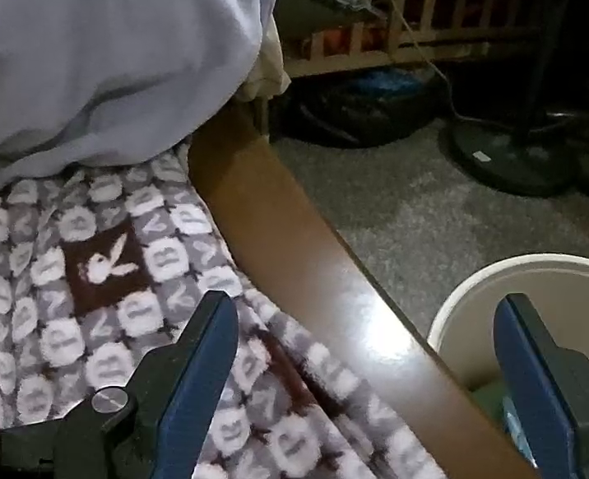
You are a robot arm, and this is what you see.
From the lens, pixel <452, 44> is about 108.2 cm away.
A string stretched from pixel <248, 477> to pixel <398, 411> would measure 7.9 cm.
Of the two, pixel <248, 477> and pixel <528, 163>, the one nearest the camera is pixel <248, 477>.
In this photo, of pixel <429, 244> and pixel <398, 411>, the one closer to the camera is pixel <398, 411>.
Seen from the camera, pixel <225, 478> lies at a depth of 20.3 cm.
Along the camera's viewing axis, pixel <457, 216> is 100.3 cm out.
